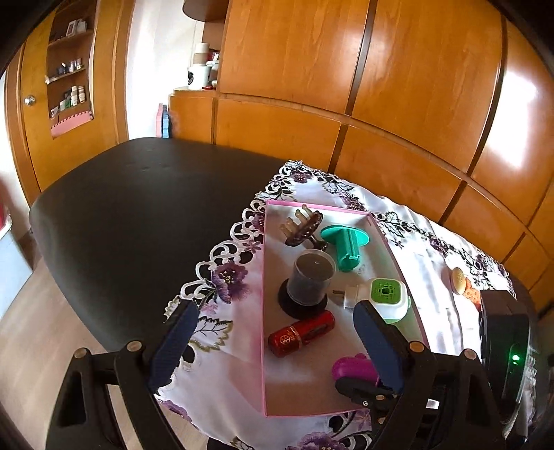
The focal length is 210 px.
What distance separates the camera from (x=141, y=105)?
1.14 metres

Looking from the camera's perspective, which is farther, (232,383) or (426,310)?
(426,310)

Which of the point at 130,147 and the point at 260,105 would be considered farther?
the point at 130,147

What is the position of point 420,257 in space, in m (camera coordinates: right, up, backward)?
(0.285, -0.029, -0.346)

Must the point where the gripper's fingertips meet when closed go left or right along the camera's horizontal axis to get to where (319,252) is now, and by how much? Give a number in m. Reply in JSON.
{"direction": "right", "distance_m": 0.045}

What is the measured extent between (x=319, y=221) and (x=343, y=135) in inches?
13.80

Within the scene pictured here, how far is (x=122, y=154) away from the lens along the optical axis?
0.51 meters

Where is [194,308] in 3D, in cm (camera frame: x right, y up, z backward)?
(-4.3, -3.5, -10.4)

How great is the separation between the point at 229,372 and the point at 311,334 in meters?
0.09

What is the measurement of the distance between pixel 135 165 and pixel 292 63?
1.631 feet

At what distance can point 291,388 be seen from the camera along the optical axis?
0.549 feet

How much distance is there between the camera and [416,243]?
0.38 m

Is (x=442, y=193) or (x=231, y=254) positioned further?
(x=442, y=193)

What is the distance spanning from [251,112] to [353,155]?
308 millimetres

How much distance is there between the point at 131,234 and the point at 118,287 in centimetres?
10.3

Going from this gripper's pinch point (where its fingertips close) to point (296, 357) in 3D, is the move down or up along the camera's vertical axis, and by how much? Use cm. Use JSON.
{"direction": "down", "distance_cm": 8.2}

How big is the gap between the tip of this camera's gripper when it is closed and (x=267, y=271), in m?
0.14

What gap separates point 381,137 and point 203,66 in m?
0.64

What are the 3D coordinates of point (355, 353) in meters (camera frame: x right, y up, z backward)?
(0.089, -0.122, -0.200)

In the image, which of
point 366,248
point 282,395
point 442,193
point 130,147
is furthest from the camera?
point 130,147

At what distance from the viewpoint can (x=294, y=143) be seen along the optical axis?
0.55 metres

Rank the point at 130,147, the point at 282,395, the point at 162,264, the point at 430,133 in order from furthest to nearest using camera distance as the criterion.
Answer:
the point at 130,147 → the point at 430,133 → the point at 162,264 → the point at 282,395

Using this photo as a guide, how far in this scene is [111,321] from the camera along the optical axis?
184 millimetres

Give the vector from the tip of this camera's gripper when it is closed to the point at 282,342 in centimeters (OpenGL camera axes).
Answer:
(0.7, -5.6, -4.9)

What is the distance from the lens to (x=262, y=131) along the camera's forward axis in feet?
1.82

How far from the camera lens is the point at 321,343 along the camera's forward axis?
20.7 cm

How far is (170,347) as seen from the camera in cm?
7.4
